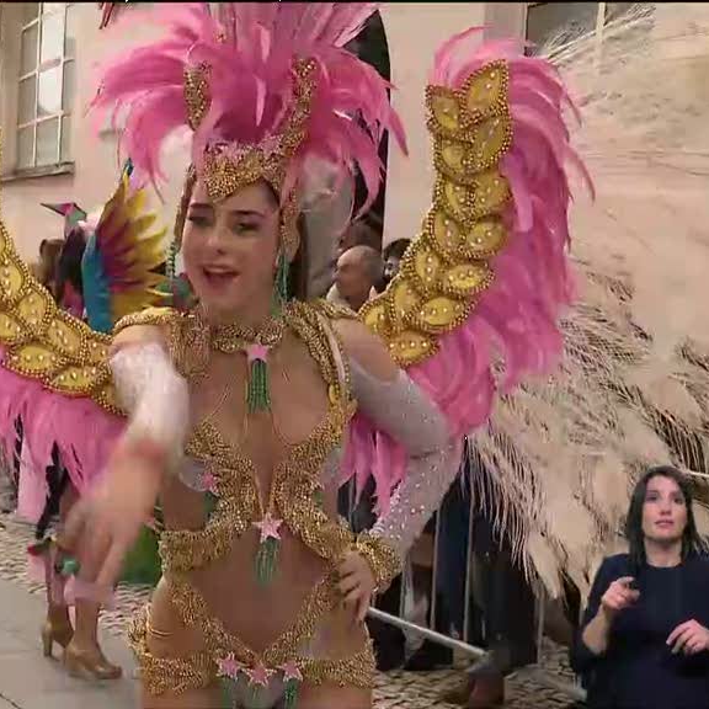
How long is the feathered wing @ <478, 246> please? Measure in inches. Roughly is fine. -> Roughly 29 in at its longest.
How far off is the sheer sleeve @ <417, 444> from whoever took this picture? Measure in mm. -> Depth: 2642 mm.
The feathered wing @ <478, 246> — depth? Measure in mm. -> About 2649 mm.
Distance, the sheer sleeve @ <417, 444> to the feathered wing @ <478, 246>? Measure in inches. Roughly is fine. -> 13 in or so.
